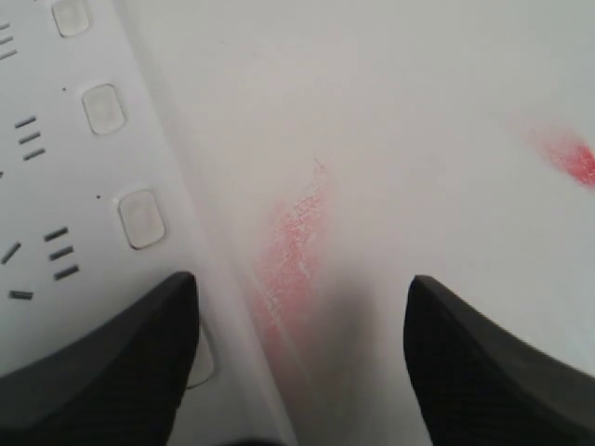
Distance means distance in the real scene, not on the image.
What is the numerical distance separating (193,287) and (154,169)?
1.87 inches

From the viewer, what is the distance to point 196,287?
13.0cm

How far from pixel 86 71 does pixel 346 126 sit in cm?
9.3

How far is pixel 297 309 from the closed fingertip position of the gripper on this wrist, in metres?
0.037

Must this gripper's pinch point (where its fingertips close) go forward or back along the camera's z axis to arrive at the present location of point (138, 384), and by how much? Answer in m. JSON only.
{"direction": "back", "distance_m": 0.039}

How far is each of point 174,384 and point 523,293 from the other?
4.55 inches

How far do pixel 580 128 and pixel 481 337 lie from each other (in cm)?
12.1

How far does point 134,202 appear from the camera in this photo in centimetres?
14.1

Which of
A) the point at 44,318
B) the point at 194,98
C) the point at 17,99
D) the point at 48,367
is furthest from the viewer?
the point at 194,98

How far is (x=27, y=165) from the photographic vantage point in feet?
0.482

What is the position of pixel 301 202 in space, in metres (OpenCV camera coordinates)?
(0.002, -0.001, 0.168)

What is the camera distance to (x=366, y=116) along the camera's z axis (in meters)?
0.176

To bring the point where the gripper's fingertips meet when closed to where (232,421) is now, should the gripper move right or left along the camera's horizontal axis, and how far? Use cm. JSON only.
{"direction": "left", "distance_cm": 1.8}

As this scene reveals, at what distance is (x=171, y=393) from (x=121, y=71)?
10.9 centimetres

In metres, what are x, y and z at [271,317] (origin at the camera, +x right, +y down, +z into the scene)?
(-0.008, 0.038, 0.155)

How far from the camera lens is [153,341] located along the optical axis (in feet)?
0.294

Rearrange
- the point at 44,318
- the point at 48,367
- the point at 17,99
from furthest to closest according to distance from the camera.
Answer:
the point at 17,99 → the point at 44,318 → the point at 48,367

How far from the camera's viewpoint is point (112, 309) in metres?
0.132

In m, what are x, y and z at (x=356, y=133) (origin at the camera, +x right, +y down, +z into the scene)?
(0.023, -0.027, 0.174)

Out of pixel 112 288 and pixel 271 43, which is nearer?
pixel 112 288

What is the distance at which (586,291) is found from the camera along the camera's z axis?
0.153m

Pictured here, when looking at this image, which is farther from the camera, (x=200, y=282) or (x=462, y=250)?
(x=462, y=250)

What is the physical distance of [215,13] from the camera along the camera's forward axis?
0.193 meters

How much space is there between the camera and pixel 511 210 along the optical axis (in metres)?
0.162

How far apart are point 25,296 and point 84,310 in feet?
0.058

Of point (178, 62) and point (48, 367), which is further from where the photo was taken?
point (178, 62)

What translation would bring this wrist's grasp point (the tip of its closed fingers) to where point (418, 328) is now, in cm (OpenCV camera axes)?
(2.8, -0.4, -1.0)
